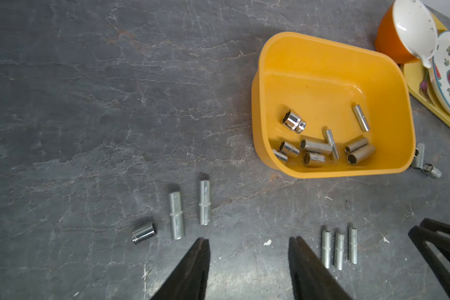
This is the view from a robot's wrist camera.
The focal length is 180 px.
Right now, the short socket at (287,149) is 0.165m from the gripper tips.
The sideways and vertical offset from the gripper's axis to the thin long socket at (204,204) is 0.052m left and 0.064m down.
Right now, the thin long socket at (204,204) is 0.123m from the gripper tips.
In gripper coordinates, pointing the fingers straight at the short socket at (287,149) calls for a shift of 0.055m right and 0.027m down.
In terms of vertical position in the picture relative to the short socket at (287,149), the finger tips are further down.
